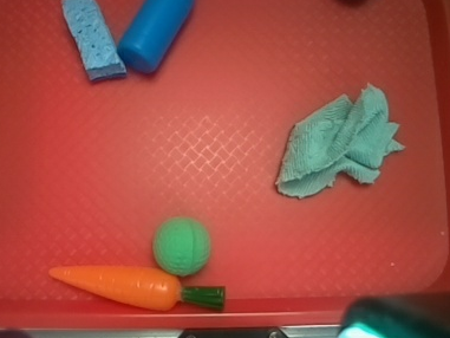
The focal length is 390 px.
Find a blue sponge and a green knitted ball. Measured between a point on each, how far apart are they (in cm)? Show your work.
Blue sponge: at (91, 34), depth ≈ 28.9 cm
Green knitted ball: at (182, 246), depth ≈ 26.6 cm
Offset across the image ≈ 17.2 cm
Depth offset = 28.9 - 26.6 = 2.3 cm
Distance = √(offset across the image² + depth offset²) = √(17.2² + 2.3²) = 17.4 cm
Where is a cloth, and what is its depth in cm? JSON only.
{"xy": [337, 144], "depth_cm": 28.2}
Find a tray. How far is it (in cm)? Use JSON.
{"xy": [53, 190], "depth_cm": 29.3}
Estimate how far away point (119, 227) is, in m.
0.291
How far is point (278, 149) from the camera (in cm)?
29.9
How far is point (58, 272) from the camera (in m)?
0.283
